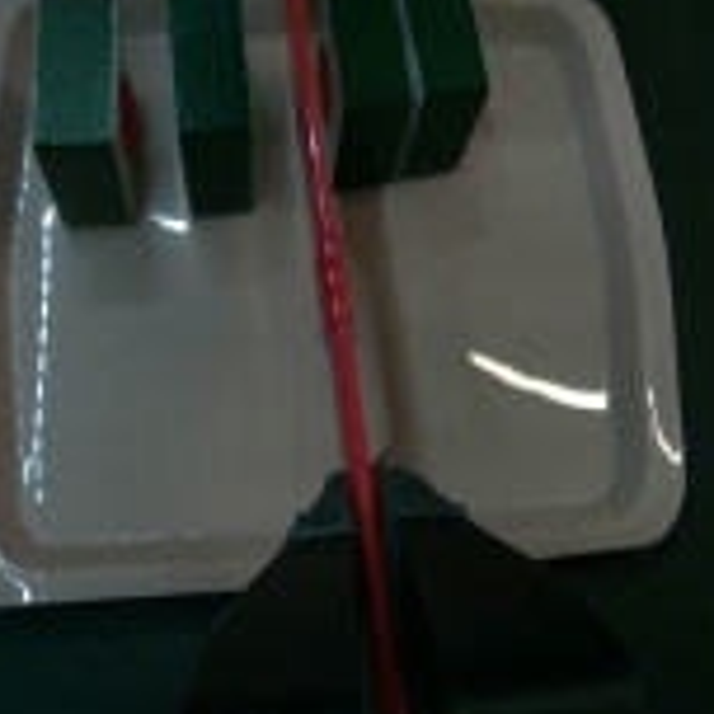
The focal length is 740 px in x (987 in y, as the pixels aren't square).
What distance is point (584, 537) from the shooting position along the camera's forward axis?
0.20m

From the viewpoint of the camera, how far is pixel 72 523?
189mm

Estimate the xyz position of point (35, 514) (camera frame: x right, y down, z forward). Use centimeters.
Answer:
(-8.2, 3.0, 18.8)

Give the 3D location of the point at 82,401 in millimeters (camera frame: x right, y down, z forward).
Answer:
(-74, 9, 198)

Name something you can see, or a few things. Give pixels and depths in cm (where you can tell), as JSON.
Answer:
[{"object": "salmon-pink board", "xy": [44, 429], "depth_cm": 19.4}, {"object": "sushi roll", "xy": [209, 91]}]

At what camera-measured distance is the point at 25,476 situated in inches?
7.47

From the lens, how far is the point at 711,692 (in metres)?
0.20

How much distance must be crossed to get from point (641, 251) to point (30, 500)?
7.04 inches

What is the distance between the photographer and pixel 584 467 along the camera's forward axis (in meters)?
0.21

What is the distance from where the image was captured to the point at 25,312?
0.20 metres

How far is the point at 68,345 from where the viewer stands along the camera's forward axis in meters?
0.20

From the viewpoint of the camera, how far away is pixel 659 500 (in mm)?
205
